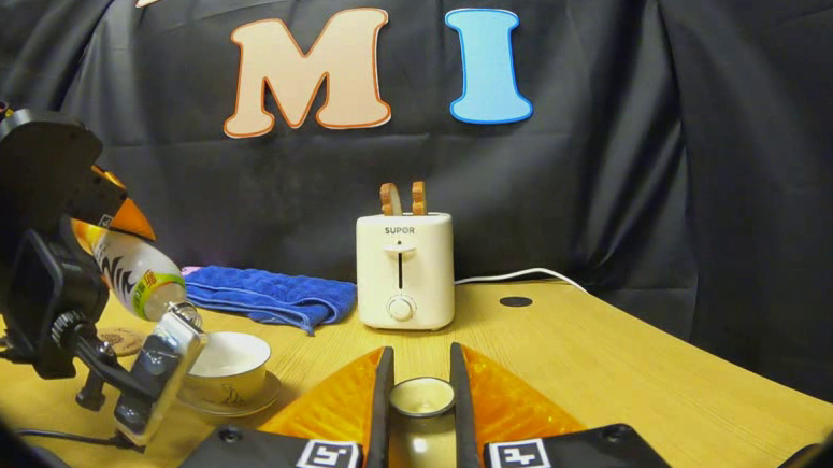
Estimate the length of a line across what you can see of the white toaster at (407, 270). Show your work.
Physical size ≈ 13.6 cm
Endpoints: (357, 272), (453, 270)
Size in pixels = sqrt((453 - 357)^2 + (272 - 270)^2) = 96 px
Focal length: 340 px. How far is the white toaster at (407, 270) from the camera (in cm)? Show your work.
Depth = focal length * physical size / size in pixels = 340 * 13.6 / 96 = 48.2 cm
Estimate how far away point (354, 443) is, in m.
0.07
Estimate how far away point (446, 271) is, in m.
0.47
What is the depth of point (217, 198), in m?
0.74
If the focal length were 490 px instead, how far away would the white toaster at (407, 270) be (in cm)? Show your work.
Depth = focal length * physical size / size in pixels = 490 * 13.6 / 96 = 69.4 cm
